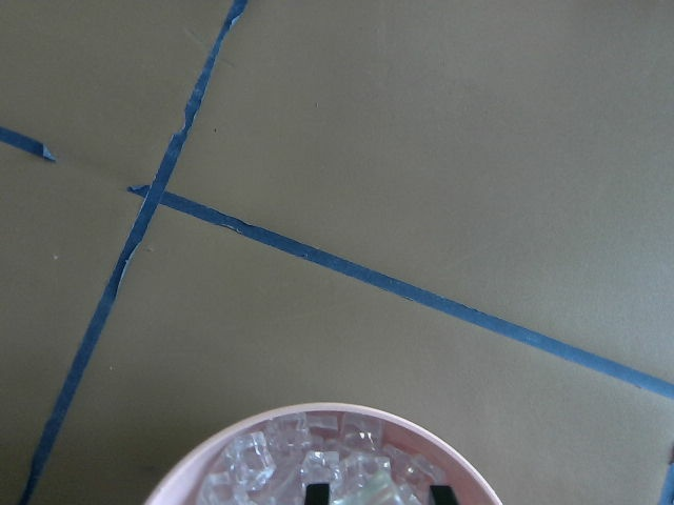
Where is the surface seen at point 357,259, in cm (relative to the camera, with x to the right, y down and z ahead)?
(1.4, 0.6, 34.4)

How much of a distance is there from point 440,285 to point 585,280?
0.104 meters

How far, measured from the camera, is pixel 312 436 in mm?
282

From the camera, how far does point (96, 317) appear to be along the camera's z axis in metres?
0.334

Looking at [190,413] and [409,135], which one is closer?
[190,413]

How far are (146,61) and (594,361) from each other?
38.5cm

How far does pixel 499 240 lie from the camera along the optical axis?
0.348 meters

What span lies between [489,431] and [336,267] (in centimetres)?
15.4

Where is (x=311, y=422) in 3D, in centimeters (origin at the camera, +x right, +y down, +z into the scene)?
(-1.6, 10.0, 28.4)

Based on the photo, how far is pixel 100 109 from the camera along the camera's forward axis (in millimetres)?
348

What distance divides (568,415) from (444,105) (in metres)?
0.236

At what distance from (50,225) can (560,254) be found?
0.361 m

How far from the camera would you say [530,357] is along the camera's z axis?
0.341m

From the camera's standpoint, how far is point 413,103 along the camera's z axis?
35.6 cm

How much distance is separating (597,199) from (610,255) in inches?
1.63

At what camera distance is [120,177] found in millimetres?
344

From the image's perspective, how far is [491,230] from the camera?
0.349m

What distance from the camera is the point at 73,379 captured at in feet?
1.082

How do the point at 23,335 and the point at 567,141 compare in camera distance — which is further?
the point at 567,141

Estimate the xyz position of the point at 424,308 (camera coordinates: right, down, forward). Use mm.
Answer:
(61, 41, 342)
